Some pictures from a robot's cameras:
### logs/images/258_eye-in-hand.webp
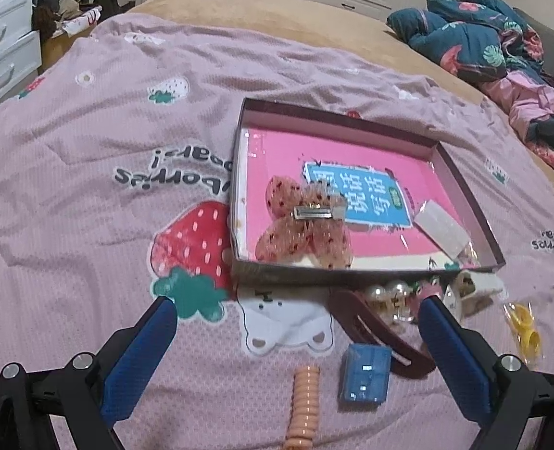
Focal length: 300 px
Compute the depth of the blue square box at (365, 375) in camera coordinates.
~17.9 cm

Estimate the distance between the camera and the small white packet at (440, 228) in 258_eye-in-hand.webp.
~30.9 cm

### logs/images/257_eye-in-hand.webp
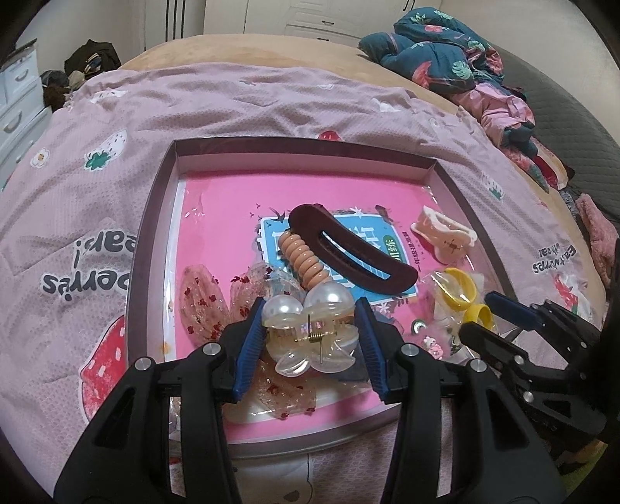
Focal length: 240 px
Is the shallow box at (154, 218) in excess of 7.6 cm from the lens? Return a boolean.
True

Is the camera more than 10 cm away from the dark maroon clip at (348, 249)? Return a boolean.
True

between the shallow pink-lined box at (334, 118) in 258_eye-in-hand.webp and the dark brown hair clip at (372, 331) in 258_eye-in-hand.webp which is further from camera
The shallow pink-lined box

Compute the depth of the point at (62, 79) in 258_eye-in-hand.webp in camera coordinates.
~33.1 cm

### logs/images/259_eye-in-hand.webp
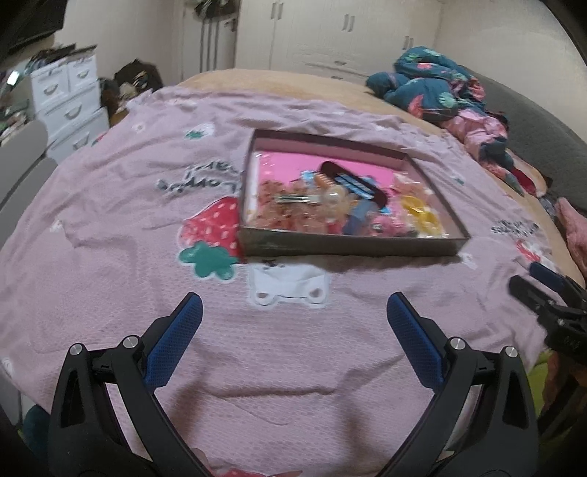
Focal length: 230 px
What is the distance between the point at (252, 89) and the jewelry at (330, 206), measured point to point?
~77.6 cm

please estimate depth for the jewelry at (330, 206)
~24.5 cm

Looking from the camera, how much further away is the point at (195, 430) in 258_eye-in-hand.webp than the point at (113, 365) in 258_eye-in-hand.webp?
~8.5 cm

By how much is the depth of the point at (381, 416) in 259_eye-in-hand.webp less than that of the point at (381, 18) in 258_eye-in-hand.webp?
200.3 cm

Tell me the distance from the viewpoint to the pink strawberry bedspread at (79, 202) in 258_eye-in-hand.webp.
~24.0 cm

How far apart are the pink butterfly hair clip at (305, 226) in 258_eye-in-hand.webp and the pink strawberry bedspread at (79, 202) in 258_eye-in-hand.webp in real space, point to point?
~21.9 cm

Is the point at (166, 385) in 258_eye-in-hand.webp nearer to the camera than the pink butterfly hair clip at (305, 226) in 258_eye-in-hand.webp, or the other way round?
The point at (166, 385) in 258_eye-in-hand.webp

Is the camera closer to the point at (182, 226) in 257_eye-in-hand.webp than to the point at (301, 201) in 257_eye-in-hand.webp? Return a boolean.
True

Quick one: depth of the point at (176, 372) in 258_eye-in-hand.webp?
~17.5 cm

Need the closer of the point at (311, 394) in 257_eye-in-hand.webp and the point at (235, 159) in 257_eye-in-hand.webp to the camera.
The point at (311, 394) in 257_eye-in-hand.webp

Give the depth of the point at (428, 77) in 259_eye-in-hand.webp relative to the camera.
~92.7 cm

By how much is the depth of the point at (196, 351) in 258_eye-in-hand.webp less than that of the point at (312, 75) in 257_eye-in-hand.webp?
22.4 cm

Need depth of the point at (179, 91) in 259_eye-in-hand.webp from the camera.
~56.2 cm

